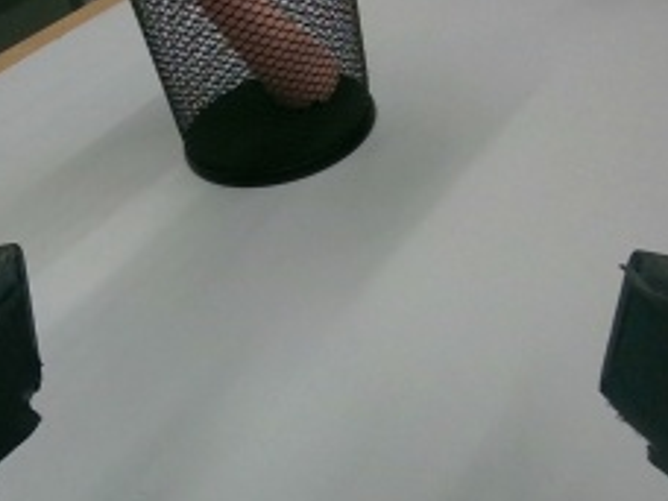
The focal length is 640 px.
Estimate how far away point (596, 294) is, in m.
0.176
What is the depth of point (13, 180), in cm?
30.4
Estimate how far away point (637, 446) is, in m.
0.143
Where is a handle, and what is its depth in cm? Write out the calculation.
Location: (265, 24)
Endpoints: (226, 40), (274, 1)
Size in the image = √((274 − 226)² + (40 − 1)²) = 62 px
Physical size ≈ 2.1 cm
Distance from the camera = focal length × physical size / size in the image = 640 × 2.1 / 62 = 21.7 cm
